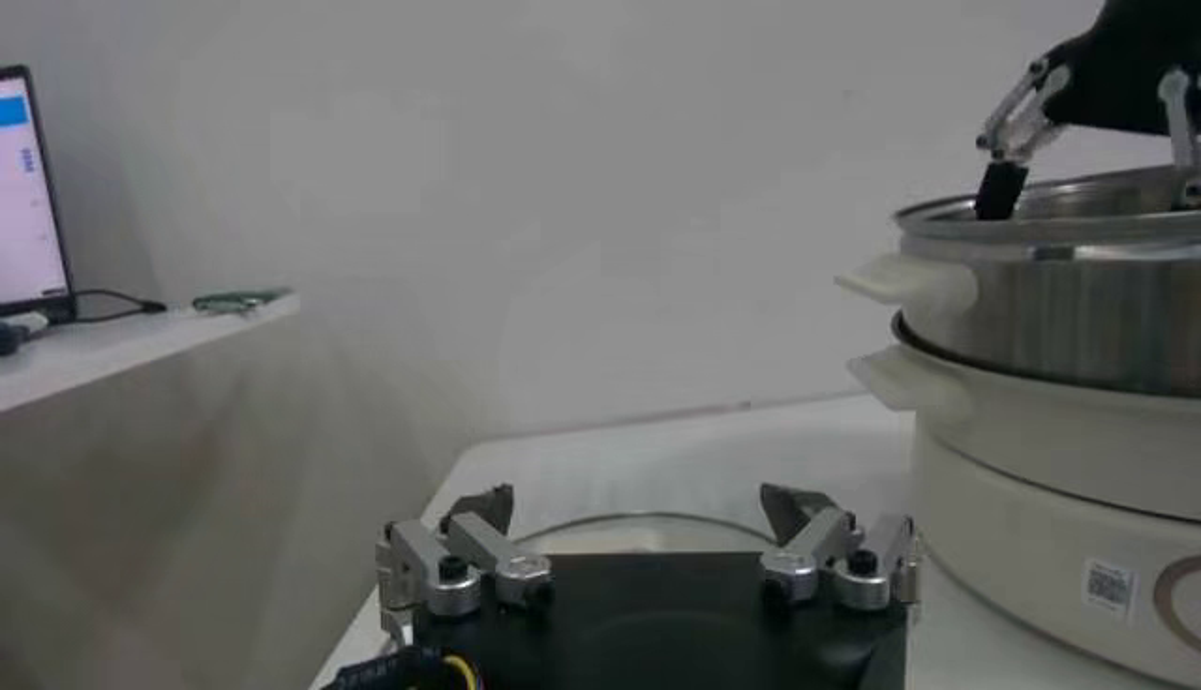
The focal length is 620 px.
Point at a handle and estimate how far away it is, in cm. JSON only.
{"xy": [914, 387], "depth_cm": 33.3}
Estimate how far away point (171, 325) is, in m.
0.470
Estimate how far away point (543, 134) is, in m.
0.649
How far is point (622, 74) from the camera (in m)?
0.628
